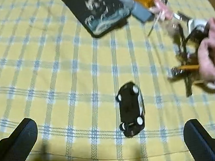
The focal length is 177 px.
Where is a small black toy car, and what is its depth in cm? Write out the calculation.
Location: (131, 109)
Opposite edges: (127, 82), (134, 136)
Apparent span = sqrt((134 - 127)^2 + (136 - 82)^2) = 54 px
Actual span: about 6.8 cm
Depth = focal length * actual span / apparent span = 177 * 6.8 / 54 = 22.3 cm
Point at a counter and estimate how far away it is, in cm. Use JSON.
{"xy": [32, 57], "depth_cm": 24.7}
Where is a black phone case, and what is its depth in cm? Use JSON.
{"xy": [94, 3], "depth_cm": 29.7}
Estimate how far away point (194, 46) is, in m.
0.301
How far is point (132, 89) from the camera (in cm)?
21.0
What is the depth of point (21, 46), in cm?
25.5
